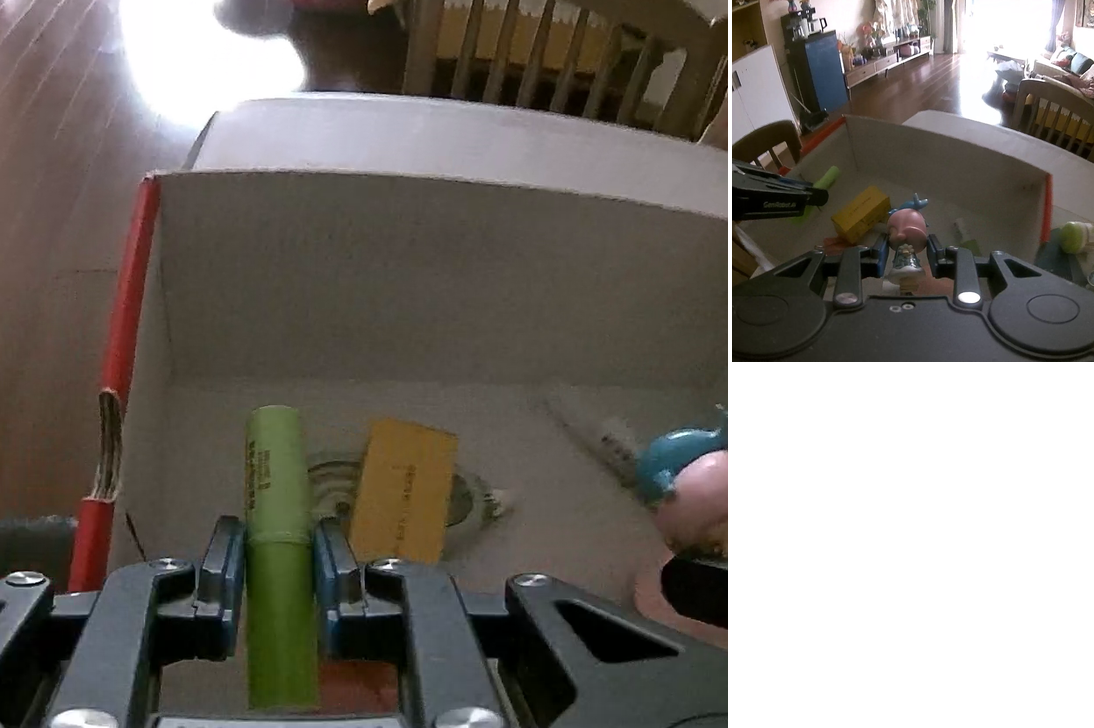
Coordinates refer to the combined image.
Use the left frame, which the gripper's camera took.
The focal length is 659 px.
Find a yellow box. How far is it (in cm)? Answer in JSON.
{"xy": [403, 489], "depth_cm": 20.5}
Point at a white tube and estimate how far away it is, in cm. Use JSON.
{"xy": [600, 436], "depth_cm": 26.4}
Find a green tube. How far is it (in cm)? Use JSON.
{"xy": [278, 547], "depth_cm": 14.4}
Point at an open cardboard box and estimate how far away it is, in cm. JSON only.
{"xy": [461, 283], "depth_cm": 24.3}
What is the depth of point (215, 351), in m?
0.275
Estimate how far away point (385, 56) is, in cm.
207.2
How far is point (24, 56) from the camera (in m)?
2.034
